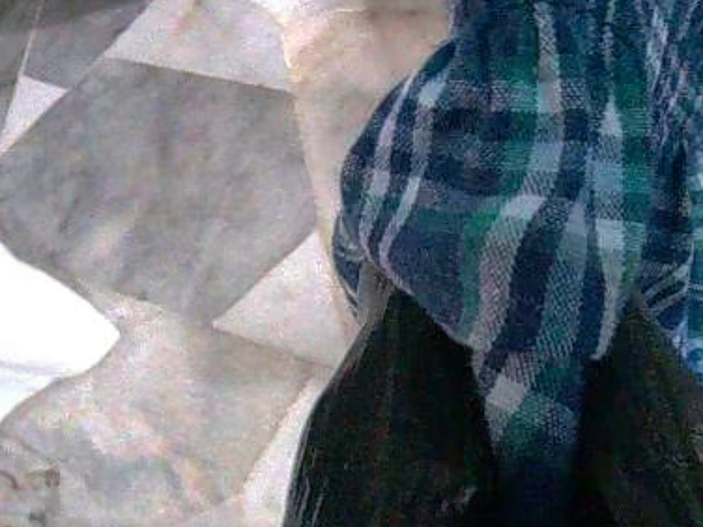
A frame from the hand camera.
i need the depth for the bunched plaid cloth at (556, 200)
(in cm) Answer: It's 6.3 cm away.
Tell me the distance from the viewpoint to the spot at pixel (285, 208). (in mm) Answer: Close to 882 mm.
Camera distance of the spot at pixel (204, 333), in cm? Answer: 87.9 cm or so.
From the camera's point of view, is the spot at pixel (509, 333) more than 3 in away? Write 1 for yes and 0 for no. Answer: 0
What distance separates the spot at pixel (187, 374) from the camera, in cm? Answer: Around 87.3 cm.
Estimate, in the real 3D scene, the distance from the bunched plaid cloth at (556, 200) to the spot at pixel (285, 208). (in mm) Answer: That's roughly 826 mm.
